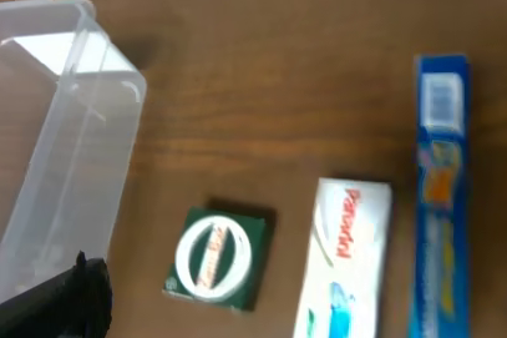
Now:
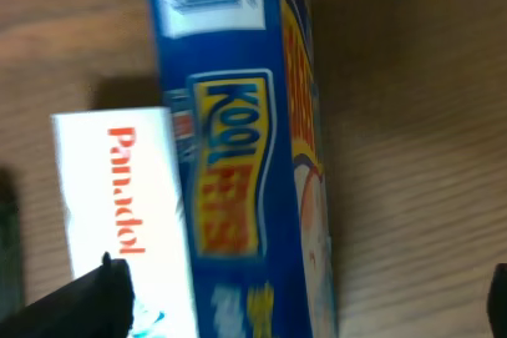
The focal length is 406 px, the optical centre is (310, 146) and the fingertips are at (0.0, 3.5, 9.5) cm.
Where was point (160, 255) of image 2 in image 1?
[359, 261]
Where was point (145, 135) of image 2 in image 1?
[365, 195]
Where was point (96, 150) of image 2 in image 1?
[336, 197]
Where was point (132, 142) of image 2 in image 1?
[357, 197]
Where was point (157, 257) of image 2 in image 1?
[357, 262]
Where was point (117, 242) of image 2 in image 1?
[335, 248]
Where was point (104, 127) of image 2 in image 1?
[343, 187]
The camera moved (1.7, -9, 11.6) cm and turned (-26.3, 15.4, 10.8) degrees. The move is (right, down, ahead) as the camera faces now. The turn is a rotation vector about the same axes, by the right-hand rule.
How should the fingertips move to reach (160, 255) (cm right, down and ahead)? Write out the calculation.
Match in image 1: (359, 261)
Lens distortion: small
Without the rotation = (359, 261) rotated by (26.3, -15.4, -10.8) degrees = (251, 70)
Shift in y = 70 − 255 = -185 px
Pixels from centre = 70 − 146 = -76 px
Depth = (focal length × move down − pixels from centre × move ahead) / shift = (406 × (-9) − (-76) × 11.6) / (-185) = (-3654 − (-881.6)) / (-185) = -2772.4 / (-185) = 15.0 cm
Right of the camera = (x − centre x) × depth / focal length = (160 − 310) × 15.0 / 406 = -5.5 cm
Down from the camera = (y − centre y) × depth / focal length = (255 − 146) × 15.0 / 406 = 4.0 cm
From the fingertips = (right, down, depth) − fingertips = (-5.5, 4.0, 15.0) − (0.0, 3.5, 9.5) = (-5.5, 0.5, 5.5) cm
If I closed now, would that point be between the fingertips? no
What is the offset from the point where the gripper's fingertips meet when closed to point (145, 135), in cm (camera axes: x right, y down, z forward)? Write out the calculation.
Match in image 1: (365, 195)
Lens distortion: small
Without the rotation = (365, 195) rotated by (26.3, -15.4, -10.8) degrees = (244, 2)
Shift in y = 2 − 135 = -133 px
Pixels from centre = 2 − 146 = -144 px
Depth = (focal length × move down − pixels from centre × move ahead) / shift = (406 × (-9) − (-144) × 11.6) / (-133) = (-3654 − (-1670.4)) / (-133) = -1983.6 / (-133) = 14.9 cm
Right of the camera = (x − centre x) × depth / focal length = (145 − 310) × 14.9 / 406 = -6.1 cm
Down from the camera = (y − centre y) × depth / focal length = (135 − 146) × 14.9 / 406 = -0.4 cm
From the fingertips = (right, down, depth) − fingertips = (-6.1, -0.4, 14.9) − (0.0, 3.5, 9.5) = (-6.1, -3.9, 5.4) cm
If I closed now, would that point be between the fingertips? no
